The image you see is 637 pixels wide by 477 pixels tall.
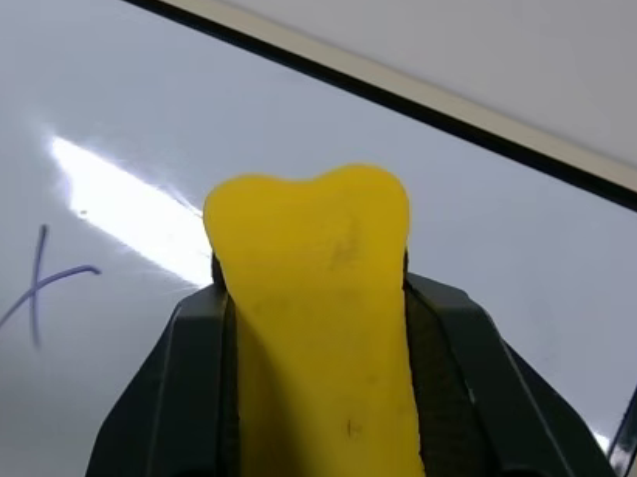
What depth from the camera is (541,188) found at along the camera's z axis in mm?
155

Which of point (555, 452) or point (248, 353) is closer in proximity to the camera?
point (555, 452)

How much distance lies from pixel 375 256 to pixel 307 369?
20 mm

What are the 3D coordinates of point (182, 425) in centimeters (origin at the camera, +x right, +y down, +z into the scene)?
(-1.5, 2.0, 6.4)

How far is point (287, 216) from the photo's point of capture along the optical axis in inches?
3.79

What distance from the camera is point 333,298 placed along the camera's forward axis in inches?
3.60

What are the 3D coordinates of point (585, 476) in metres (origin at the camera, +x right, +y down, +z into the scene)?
(0.027, 0.024, 0.064)

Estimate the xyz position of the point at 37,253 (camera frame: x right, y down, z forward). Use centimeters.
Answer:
(-7.9, 0.4, 16.5)

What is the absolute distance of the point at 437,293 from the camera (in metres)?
0.092

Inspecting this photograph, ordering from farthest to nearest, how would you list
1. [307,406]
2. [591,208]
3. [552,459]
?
[591,208]
[307,406]
[552,459]

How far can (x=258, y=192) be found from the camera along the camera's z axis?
9.8 cm

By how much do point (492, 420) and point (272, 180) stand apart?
50 mm

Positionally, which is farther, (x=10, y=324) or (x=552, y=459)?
(x=10, y=324)

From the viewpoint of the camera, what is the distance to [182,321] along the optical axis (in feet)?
0.270

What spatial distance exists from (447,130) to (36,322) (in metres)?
0.122

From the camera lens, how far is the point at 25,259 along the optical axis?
165 millimetres

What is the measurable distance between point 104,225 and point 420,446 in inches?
4.47

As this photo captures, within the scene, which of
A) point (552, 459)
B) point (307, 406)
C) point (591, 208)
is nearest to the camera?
point (552, 459)

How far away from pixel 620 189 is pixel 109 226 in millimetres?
132

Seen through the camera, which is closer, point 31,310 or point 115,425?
point 115,425

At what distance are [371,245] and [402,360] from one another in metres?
0.018

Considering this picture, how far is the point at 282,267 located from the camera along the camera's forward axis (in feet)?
0.305

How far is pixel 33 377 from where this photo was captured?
0.510ft
